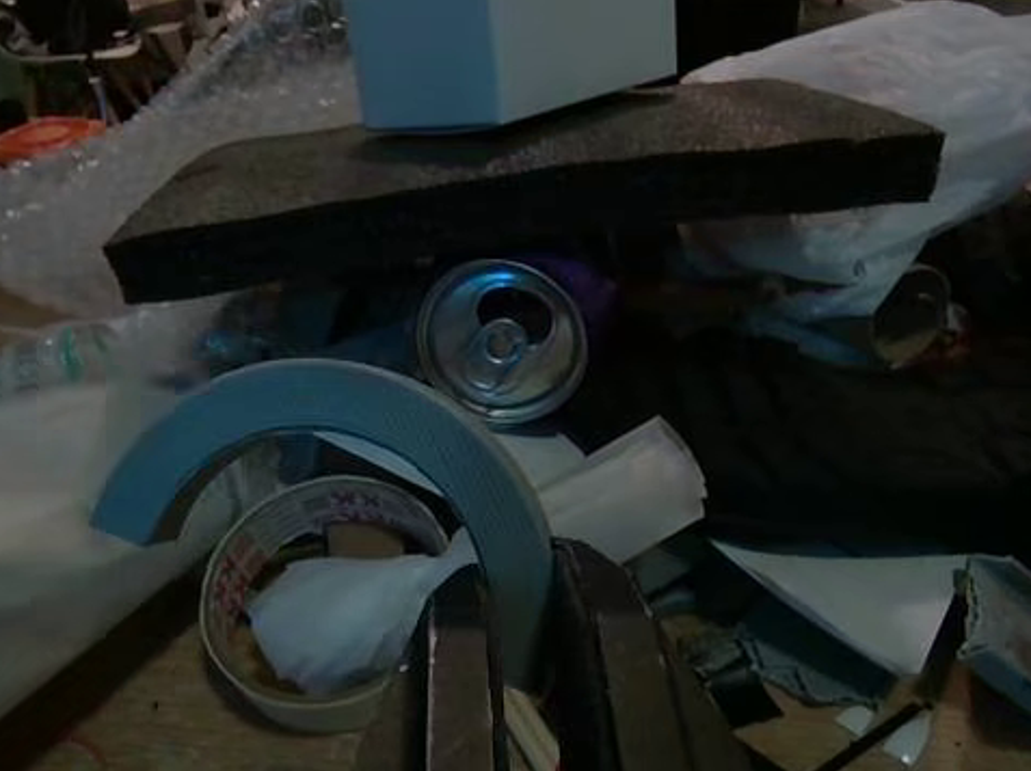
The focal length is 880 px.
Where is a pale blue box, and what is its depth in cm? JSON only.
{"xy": [506, 29], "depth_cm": 25.5}
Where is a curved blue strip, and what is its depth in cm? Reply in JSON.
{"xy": [327, 396], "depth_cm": 10.4}
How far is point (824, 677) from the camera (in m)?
0.25
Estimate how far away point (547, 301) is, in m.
0.24
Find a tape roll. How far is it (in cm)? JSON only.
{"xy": [292, 709], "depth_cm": 24.1}
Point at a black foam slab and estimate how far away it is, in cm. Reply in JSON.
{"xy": [517, 173], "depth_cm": 22.6}
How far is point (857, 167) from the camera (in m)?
0.23
